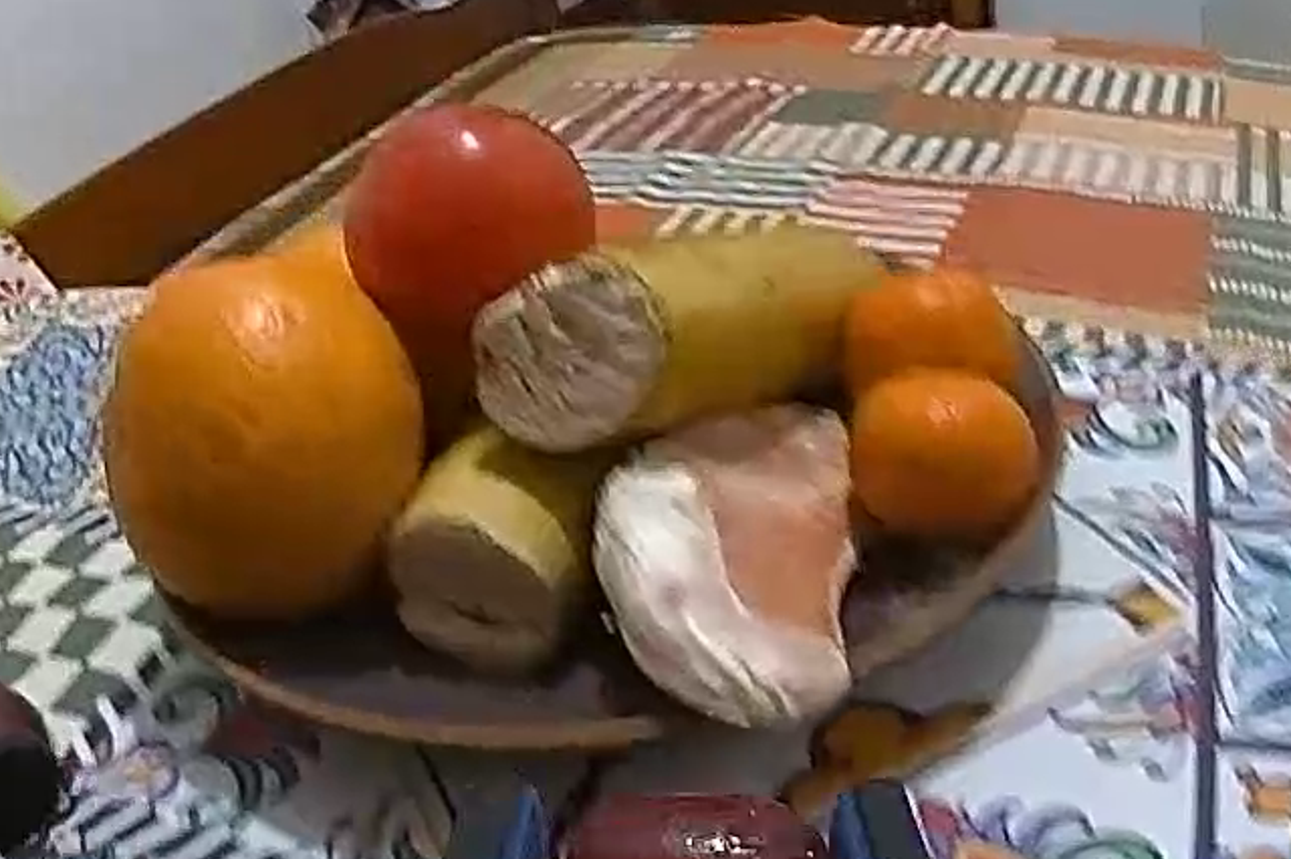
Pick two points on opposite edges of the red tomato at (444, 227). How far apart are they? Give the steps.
True size: about 4.5 cm
Opposite edges: (370, 295), (549, 132)
Size in pixels = sqrt((549 - 370)^2 + (295 - 132)^2) = 242 px
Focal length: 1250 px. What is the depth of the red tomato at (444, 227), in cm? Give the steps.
Distance from the camera = focal length * true size / size in pixels = 1250 * 4.5 / 242 = 23.2 cm
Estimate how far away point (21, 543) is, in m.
0.30
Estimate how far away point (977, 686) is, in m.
0.22
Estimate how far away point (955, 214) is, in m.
0.85
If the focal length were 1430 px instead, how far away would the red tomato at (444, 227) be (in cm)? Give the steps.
Distance from the camera = focal length * true size / size in pixels = 1430 * 4.5 / 242 = 26.6 cm
